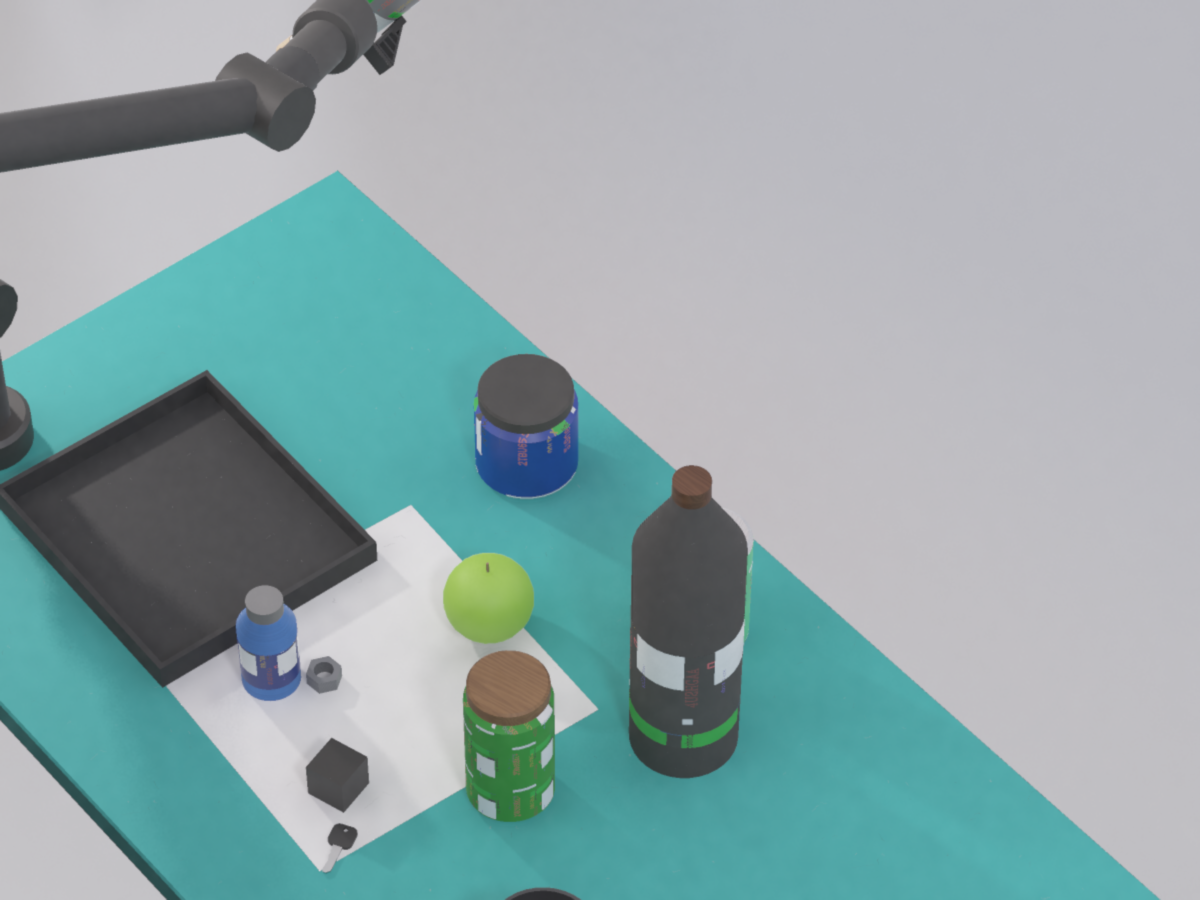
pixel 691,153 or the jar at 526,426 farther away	pixel 691,153
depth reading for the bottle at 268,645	310 centimetres
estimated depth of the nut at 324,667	317 centimetres
